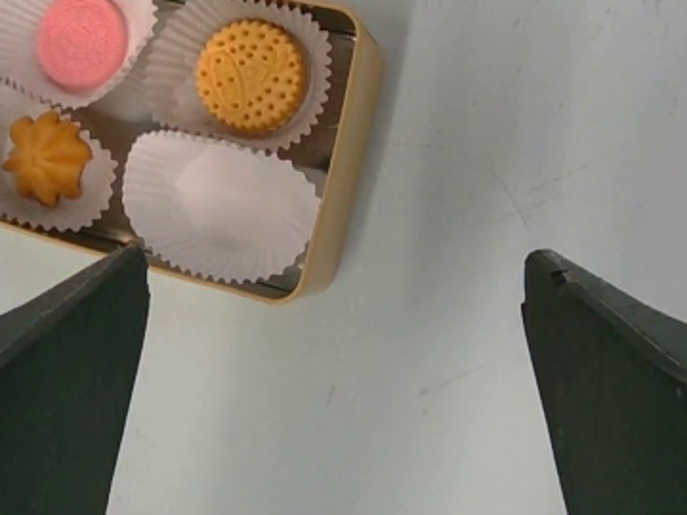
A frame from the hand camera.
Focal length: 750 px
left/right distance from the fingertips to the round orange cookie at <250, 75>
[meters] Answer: Left 0.036 meters.
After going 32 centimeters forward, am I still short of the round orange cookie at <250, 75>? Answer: No.
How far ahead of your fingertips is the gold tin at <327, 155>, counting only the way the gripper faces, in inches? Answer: 4.5 inches.
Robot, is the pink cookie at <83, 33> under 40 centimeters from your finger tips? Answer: Yes.
